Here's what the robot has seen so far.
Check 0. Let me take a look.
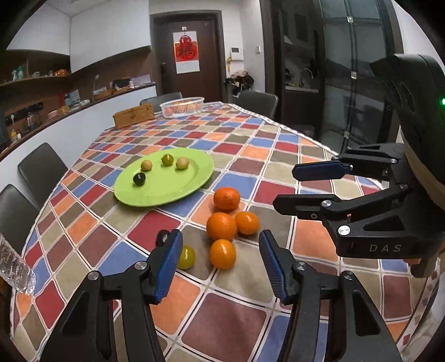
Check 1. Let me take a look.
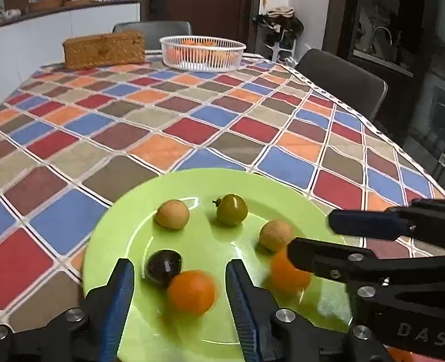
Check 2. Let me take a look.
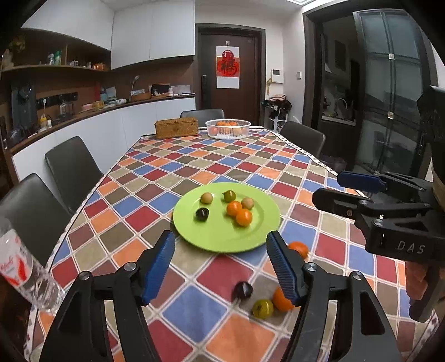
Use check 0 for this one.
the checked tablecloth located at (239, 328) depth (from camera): 12.8 cm
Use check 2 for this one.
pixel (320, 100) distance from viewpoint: 157.0 cm
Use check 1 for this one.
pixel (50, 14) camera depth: 121.2 cm
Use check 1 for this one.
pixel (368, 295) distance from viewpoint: 8.0 cm
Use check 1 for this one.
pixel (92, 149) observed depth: 32.6 cm
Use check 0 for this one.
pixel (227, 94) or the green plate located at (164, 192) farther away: pixel (227, 94)
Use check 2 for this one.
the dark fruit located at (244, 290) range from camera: 20.0 cm
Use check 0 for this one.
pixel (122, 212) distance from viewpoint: 27.5 cm
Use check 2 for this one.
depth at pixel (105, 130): 125.6 cm
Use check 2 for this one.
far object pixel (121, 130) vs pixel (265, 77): pixel (265, 77)
